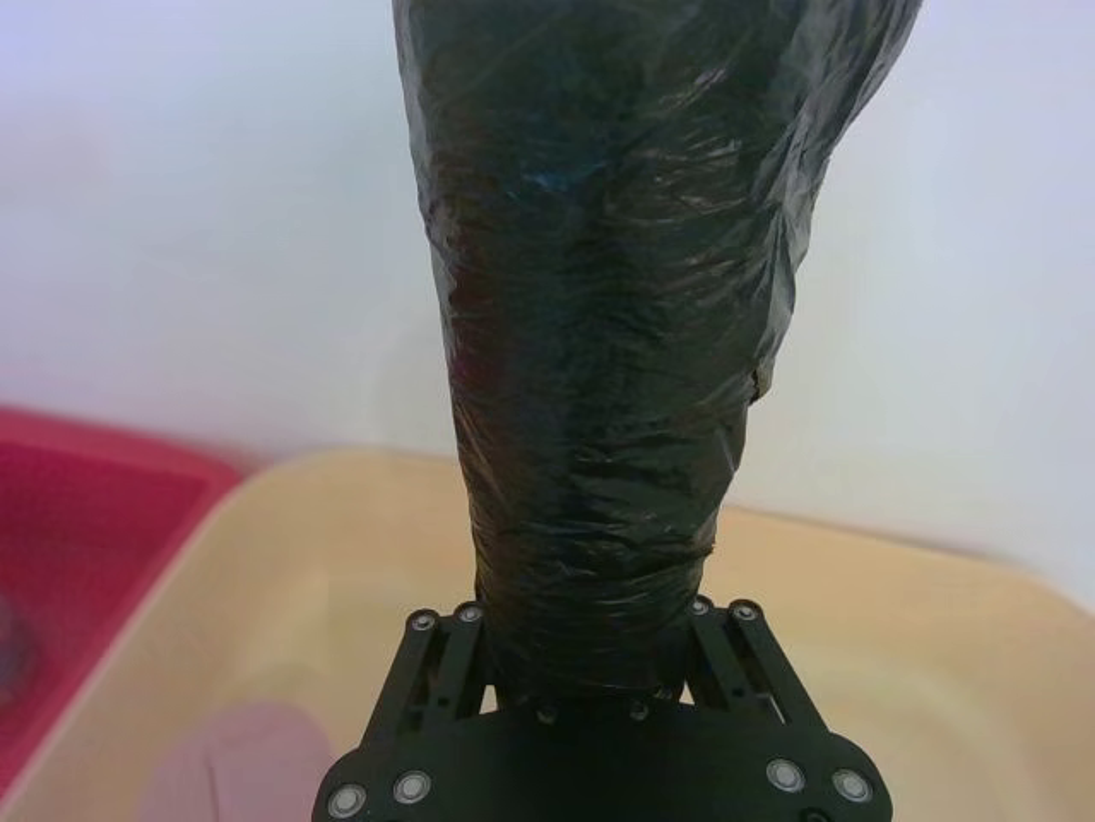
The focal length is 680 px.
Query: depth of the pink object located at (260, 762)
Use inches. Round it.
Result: 7in
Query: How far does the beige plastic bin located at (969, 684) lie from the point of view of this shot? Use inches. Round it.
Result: 11in
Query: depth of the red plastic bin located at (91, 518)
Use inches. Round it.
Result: 12in
